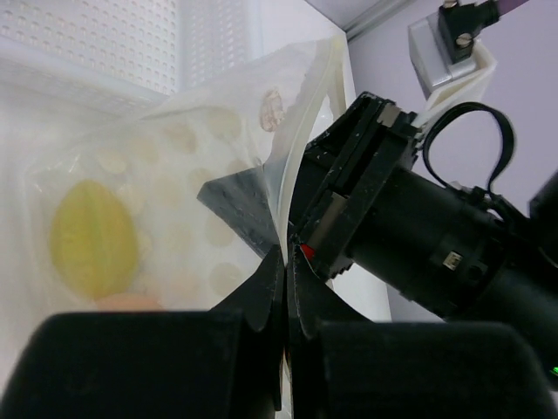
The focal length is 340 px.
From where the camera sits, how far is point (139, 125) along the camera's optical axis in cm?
33.9

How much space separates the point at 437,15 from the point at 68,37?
0.333 m

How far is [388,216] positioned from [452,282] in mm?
38

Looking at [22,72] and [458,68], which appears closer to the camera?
[458,68]

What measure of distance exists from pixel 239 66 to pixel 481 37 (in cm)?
48.2

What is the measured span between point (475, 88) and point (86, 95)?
29.4 cm

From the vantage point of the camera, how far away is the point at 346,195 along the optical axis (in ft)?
0.536

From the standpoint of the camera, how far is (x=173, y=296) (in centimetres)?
32.4

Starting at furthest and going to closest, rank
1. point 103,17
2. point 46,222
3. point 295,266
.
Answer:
point 103,17 → point 46,222 → point 295,266

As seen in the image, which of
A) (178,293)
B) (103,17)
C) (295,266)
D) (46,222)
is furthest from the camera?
(103,17)

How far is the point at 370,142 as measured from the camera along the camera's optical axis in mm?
160

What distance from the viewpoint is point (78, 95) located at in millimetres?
290

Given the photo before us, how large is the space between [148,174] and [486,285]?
0.302 metres

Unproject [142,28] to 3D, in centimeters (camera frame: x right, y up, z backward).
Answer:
(-16.0, 20.6, -38.2)

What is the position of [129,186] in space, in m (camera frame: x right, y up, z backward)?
(-0.150, 0.023, -0.330)

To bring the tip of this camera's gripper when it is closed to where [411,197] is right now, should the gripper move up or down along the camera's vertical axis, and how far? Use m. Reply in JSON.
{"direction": "up", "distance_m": 0.025}

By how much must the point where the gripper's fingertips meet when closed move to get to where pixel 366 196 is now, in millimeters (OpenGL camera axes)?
(36, 25, -4)

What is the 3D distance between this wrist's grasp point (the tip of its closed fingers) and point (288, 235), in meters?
0.020

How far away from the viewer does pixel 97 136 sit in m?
0.320

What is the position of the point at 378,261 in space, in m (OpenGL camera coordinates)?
(0.045, -0.024, -0.160)

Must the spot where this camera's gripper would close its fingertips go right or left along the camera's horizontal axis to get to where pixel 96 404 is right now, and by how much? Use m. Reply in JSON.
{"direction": "left", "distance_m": 0.017}

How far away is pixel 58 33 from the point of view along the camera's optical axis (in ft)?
1.045

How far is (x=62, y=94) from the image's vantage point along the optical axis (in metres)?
0.295

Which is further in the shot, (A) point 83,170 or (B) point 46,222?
(A) point 83,170

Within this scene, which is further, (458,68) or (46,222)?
(46,222)

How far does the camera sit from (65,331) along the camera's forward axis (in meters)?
0.034

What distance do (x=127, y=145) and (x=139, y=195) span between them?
5.1 centimetres
